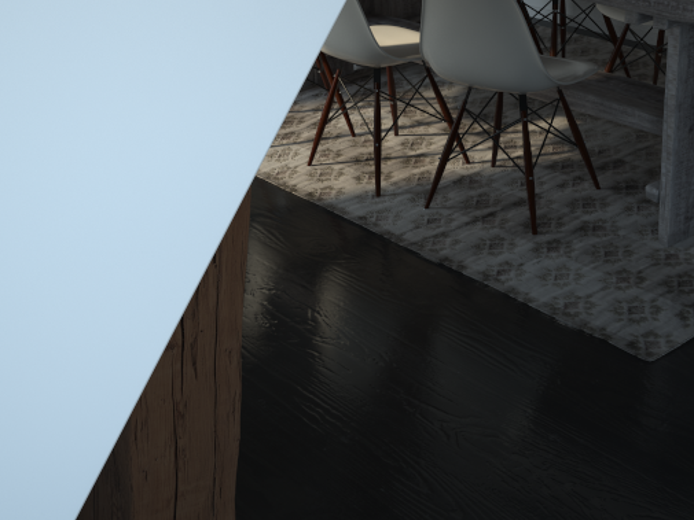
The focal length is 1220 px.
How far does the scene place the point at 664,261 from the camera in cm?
342

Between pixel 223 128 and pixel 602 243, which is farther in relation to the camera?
pixel 602 243

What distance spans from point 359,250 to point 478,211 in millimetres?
430

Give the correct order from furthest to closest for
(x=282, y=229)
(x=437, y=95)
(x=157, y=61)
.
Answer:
(x=437, y=95)
(x=282, y=229)
(x=157, y=61)

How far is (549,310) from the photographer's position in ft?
10.6

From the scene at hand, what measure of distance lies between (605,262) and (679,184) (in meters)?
0.30

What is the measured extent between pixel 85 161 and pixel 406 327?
2.61m

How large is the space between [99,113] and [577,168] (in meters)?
3.57

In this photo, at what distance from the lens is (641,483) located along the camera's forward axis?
2562 millimetres

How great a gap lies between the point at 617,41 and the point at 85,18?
399 centimetres

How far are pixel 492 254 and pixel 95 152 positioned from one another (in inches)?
117

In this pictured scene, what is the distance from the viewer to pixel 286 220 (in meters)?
3.86

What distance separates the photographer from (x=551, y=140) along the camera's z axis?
4304 mm

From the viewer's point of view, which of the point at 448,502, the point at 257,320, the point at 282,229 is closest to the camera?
the point at 448,502

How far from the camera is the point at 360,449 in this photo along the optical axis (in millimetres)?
2729

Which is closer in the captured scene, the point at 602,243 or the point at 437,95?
the point at 602,243

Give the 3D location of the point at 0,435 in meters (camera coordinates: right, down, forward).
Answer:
(-0.18, 0.09, 0.64)

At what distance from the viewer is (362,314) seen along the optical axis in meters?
3.28

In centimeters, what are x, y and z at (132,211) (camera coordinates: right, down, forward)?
(-11, -3, 64)

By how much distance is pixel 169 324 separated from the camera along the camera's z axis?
0.68m

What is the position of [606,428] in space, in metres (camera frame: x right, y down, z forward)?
(0.58, 0.38, 2.74)

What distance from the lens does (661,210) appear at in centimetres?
347

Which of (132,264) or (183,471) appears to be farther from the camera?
(183,471)
